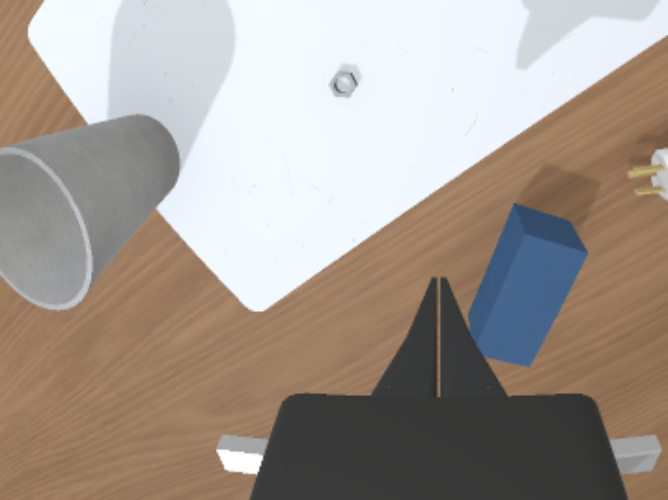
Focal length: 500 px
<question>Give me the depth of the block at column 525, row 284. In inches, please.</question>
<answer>9.7 in</answer>
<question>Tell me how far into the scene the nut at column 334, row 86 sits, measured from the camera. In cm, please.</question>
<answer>25.6 cm</answer>
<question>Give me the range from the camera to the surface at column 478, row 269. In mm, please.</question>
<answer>295 mm</answer>
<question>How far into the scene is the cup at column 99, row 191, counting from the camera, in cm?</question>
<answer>21.1 cm</answer>
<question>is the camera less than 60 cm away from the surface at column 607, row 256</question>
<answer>Yep</answer>
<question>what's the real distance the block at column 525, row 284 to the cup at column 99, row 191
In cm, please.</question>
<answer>21.5 cm</answer>
